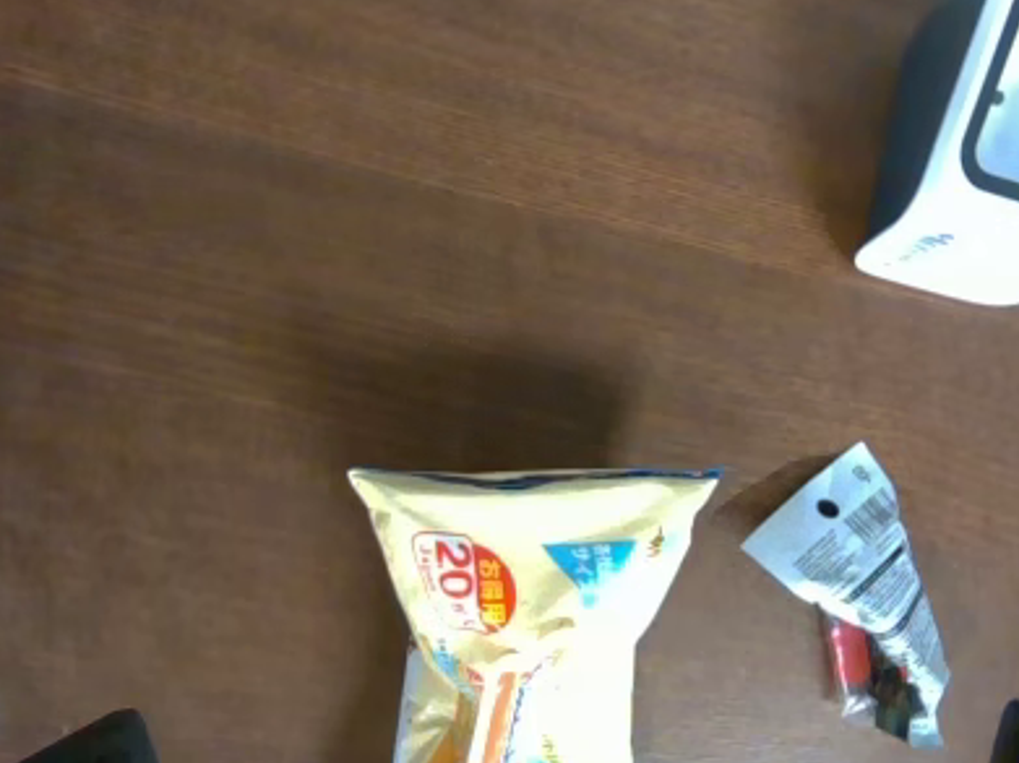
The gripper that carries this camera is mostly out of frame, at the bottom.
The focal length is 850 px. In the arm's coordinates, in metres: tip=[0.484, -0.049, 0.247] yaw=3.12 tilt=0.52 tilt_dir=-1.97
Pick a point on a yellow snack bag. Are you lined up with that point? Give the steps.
Yellow snack bag: at (535, 555)
Spot straight below the gripper: (460, 571)
Gap right in the image ≈ 0.025 m
Gap up in the image ≈ 0.004 m
Image right, in the arm's axes = (cos(yaw), sin(yaw)) = (cos(3.12), sin(3.12)) = (-1.000, 0.022)
Image up, in the arm's axes = (-sin(yaw), cos(yaw)) = (-0.022, -1.000)
Move = gap right * image right + gap up * image up = 0.025 * (-1.000, 0.022) + 0.004 * (-0.022, -1.000) = (-0.025, -0.003) m
Goal = tip + move = (0.484, -0.049) + (-0.025, -0.003) = (0.459, -0.052) m
Distance to move = sqrt((-0.025)^2 + (-0.003)^2) = 0.025 m
Lined up (within 0.02 m)? 0.025 >= 0.02, so no
